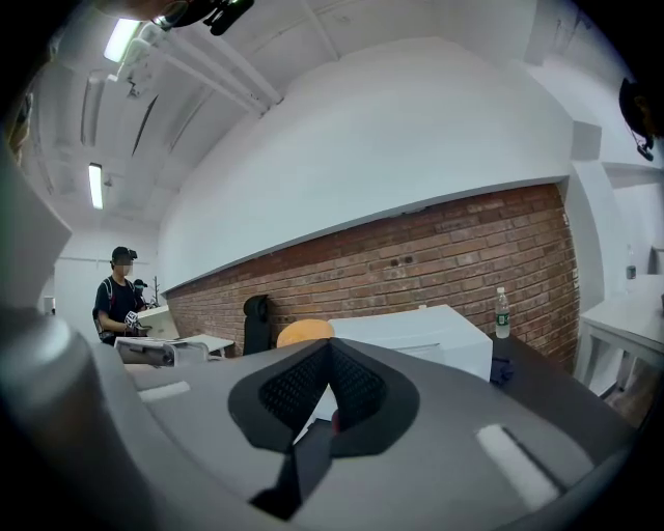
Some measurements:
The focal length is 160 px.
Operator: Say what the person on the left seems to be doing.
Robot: Handling a box at a table
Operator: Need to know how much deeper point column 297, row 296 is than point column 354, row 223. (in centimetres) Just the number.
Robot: 23.5
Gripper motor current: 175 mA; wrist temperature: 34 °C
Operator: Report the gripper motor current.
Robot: The gripper motor current is 175 mA.
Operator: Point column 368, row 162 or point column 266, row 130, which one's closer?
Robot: point column 368, row 162
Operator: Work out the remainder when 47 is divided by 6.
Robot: The remainder is 5
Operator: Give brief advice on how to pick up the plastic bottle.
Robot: Grip its middle gently and keep it upright.
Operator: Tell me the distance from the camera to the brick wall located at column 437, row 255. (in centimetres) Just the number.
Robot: 66.5
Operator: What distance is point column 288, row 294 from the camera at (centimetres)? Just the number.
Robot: 101.0
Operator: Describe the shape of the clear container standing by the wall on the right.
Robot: It is a tall, narrow cylinder that tapers toward the cap.
